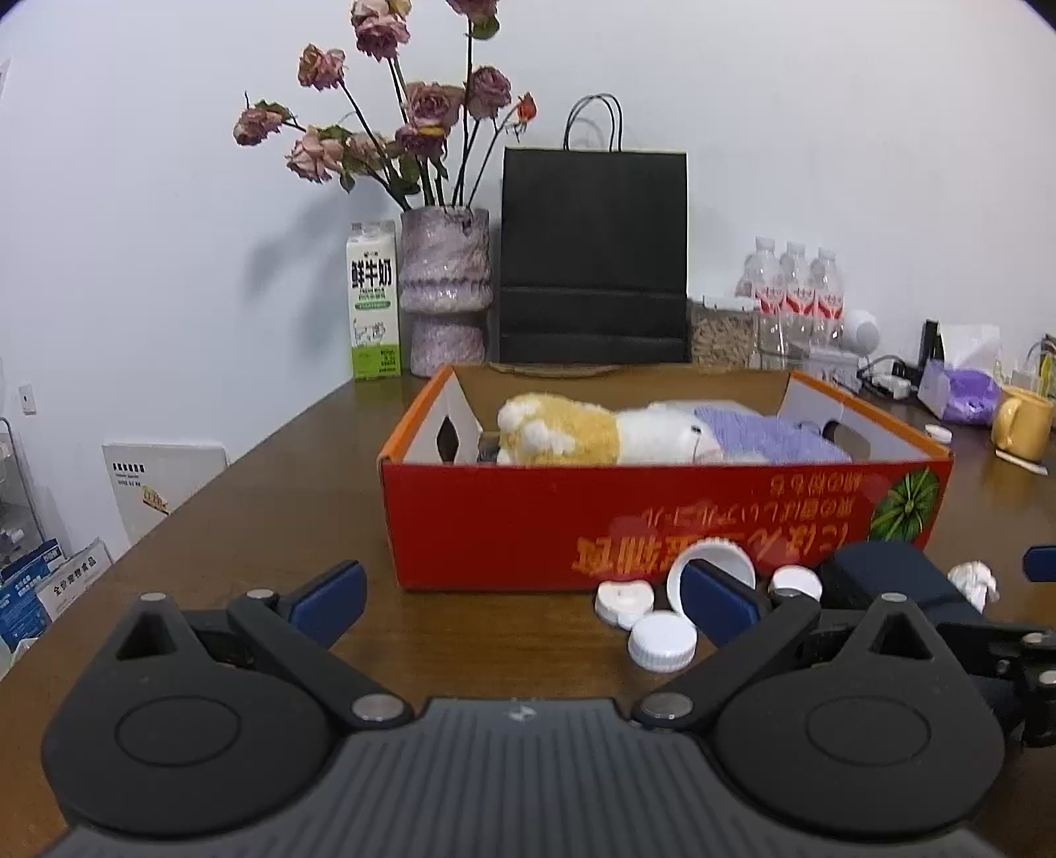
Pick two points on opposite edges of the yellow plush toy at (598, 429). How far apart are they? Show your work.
Actual size ≈ 12.7 cm
Edges: (499, 429), (709, 429)
Apparent size = 709 - 499 = 210 px
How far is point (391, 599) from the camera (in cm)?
23.6
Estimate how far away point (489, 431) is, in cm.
44.5
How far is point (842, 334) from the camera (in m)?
0.695
